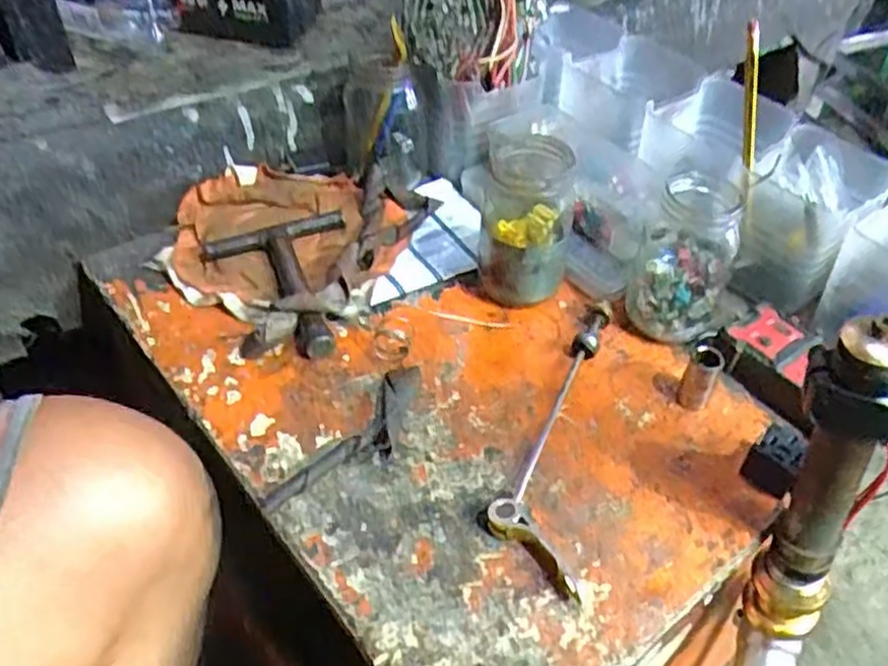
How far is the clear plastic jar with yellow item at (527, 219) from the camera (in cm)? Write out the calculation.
Endpoints: (536, 133), (512, 307)
True size ≈ 11.8 cm
Size in the image = √((536 - 512)² + (307 - 133)²) = 176 px
Focal length ≈ 770 px
Distance from the camera = focal length · true size / size in the image = 770 · 11.8 / 176 = 51.6 cm
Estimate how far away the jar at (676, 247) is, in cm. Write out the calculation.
Endpoints: (712, 177), (657, 341)
True size ≈ 11.7 cm
Size in the image = √((712 - 657)² + (341 - 177)²) = 173 px
Distance from the camera = focal length · true size / size in the image = 770 · 11.7 / 173 = 52.1 cm
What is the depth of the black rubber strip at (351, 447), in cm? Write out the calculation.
Endpoints: (416, 366), (273, 511)
True size ≈ 11.5 cm
Size in the image = √((416 - 273)² + (511 - 366)²) = 204 px
Distance from the camera = focal length · true size / size in the image = 770 · 11.5 / 204 = 43.4 cm
